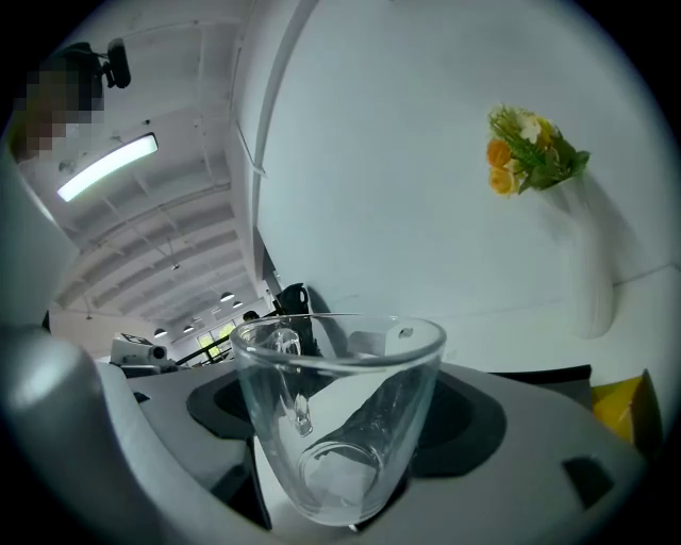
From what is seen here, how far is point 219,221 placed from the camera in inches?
114.28

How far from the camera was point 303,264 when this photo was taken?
1.134 m

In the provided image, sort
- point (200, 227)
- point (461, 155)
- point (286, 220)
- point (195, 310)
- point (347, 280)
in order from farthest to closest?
point (195, 310)
point (200, 227)
point (286, 220)
point (347, 280)
point (461, 155)

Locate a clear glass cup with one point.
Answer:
(334,416)

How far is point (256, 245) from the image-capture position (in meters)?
2.385

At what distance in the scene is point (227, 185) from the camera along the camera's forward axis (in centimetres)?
209.3

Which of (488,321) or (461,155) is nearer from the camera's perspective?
(461,155)

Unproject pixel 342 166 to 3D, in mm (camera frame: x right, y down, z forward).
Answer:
(1, -380, 501)

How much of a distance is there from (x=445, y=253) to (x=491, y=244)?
4.51 inches

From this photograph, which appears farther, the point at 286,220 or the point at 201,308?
the point at 201,308

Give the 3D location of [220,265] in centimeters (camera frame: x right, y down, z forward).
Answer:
(-376.7, -29.4, 431.3)

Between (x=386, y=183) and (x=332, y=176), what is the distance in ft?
0.819

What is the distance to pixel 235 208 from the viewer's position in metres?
2.542

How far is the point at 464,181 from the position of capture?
26.1 cm

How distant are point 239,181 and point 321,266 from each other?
1706mm

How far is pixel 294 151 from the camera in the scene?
661 mm

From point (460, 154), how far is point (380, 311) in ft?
1.991

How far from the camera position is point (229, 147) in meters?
1.459
